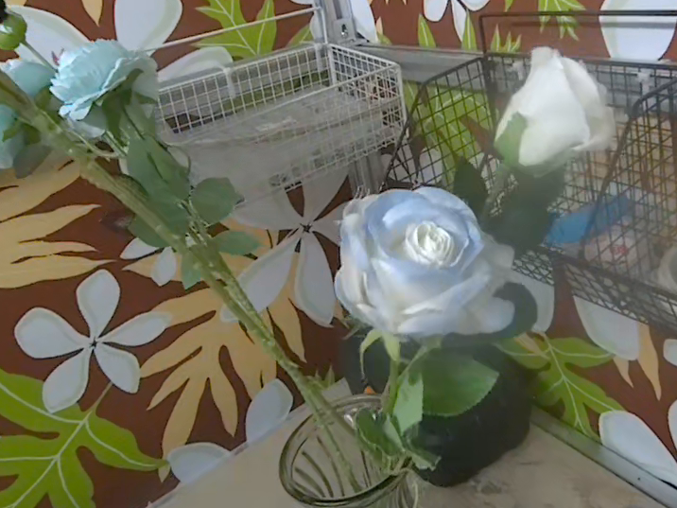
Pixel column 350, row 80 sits 28.6 in from the camera.
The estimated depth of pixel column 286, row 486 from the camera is 17.5 in.
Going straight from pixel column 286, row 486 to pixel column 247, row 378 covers 17.7 in.
